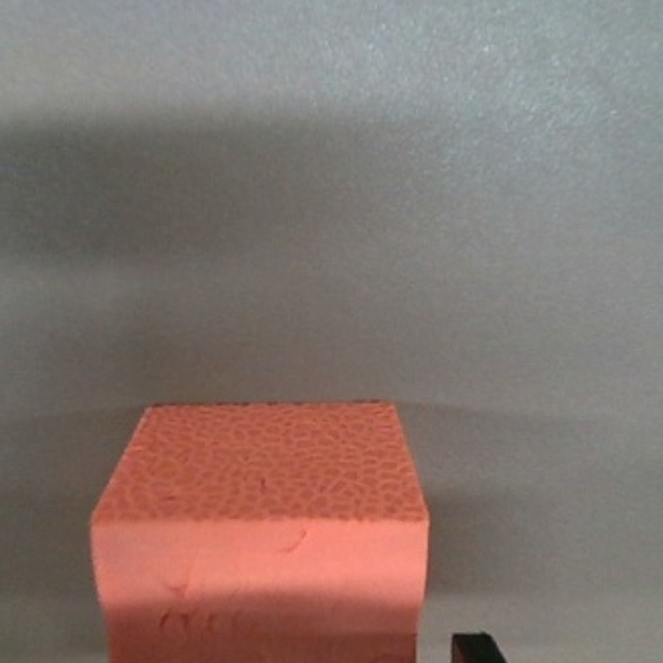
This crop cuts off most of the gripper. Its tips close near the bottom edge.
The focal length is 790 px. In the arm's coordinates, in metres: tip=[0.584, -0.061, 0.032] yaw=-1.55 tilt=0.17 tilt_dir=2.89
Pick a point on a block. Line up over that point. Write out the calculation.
Block: at (258, 532)
Where the gripper would land: (223, 653)
Offset right in the image: about 0.009 m
Offset up in the image: about 0.036 m
Image right, in the arm's axes = (cos(yaw), sin(yaw)) = (cos(-1.55), sin(-1.55)) = (0.021, -1.000)
Image up, in the arm's axes = (-sin(yaw), cos(yaw)) = (1.000, 0.021)
Move = offset right * image right + offset up * image up = 0.009 * (0.021, -1.000) + 0.036 * (1.000, 0.021) = (0.036, -0.008) m
New position = tip + move = (0.584, -0.061) + (0.036, -0.008) = (0.620, -0.069) m
Length of the move = sqrt(0.036^2 + (-0.008)^2) = 0.037 m
Lined up before the move (within 0.02 m)? 0.037 >= 0.02, so no
